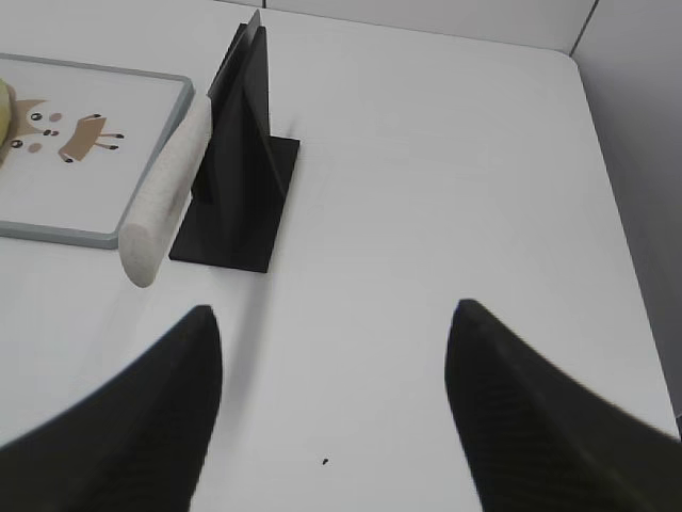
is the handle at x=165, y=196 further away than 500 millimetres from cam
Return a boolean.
false

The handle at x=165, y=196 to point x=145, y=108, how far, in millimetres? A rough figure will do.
Going straight from the handle at x=165, y=196 to point x=145, y=108 covers 290 millimetres.

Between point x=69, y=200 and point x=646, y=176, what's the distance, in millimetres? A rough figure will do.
In the real scene, point x=69, y=200 and point x=646, y=176 are separated by 583 millimetres, point to point.

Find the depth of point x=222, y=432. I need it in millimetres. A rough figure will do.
From the look of it, point x=222, y=432 is 334 millimetres from the camera.

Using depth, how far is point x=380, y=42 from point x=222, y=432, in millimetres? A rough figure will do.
The distance separating point x=380, y=42 and point x=222, y=432 is roughly 477 millimetres.

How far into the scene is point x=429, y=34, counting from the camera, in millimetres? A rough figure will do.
The camera is separated from point x=429, y=34 by 646 millimetres.

